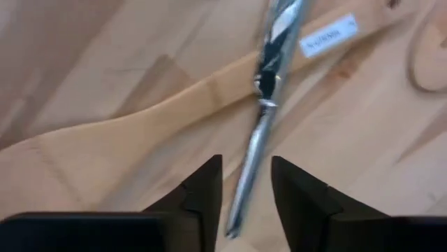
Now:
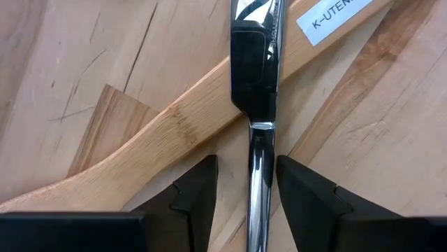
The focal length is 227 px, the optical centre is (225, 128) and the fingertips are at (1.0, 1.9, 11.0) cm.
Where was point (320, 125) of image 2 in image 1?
[299, 110]
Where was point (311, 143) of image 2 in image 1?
[292, 119]
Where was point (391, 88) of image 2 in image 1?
[343, 94]
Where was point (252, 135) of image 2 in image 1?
[260, 106]
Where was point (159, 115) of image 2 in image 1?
[200, 82]
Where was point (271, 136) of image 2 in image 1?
[272, 110]
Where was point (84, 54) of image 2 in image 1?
[149, 30]
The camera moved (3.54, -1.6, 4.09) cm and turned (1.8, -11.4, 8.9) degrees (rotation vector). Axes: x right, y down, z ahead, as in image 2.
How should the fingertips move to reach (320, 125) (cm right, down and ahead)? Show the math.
Match in image 1: (299, 110)
Lens distortion: small
Corrected for the turn = (299, 110) rotated by (-1.8, 11.4, -8.9) degrees = (349, 100)
Parallax in x = 349 - 320 = 29 px
Pixels from centre = 349 - 225 = 124 px
Depth = (focal length * move right - pixels from centre * move ahead) / parallax = (227 * 3.54 - 124 * 4.09) / 29 = (803.58 - 507.16) / 29 = 296.42 / 29 = 10.2 cm
Right of the camera = (x - centre x) * depth / focal length = (320 - 225) * 10.2 / 227 = 4.3 cm
Down from the camera = (y - centre y) * depth / focal length = (125 - 128) * 10.2 / 227 = -0.1 cm
From the fingertips = (right, down, depth) - fingertips = (4.3, -0.1, 10.2) - (1.0, 1.9, 11.0) = (3.3, -2.0, -0.8) cm
Would the fingertips close on that exact spot? no
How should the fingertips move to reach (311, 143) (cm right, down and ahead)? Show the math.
Match in image 1: (292, 119)
Lens distortion: small
Corrected for the turn = (292, 119) rotated by (-1.8, 11.4, -8.9) degrees = (343, 111)
Parallax in x = 343 - 311 = 32 px
Pixels from centre = 343 - 225 = 118 px
Depth = (focal length * move right - pixels from centre * move ahead) / parallax = (227 * 3.54 - 118 * 4.09) / 32 = (803.58 - 482.62) / 32 = 320.96 / 32 = 10.0 cm
Right of the camera = (x - centre x) * depth / focal length = (311 - 225) * 10.0 / 227 = 3.8 cm
Down from the camera = (y - centre y) * depth / focal length = (143 - 128) * 10.0 / 227 = 0.7 cm
From the fingertips = (right, down, depth) - fingertips = (3.8, 0.7, 10.0) - (1.0, 1.9, 11.0) = (2.8, -1.2, -1.0) cm
Would the fingertips close on that exact spot? maybe
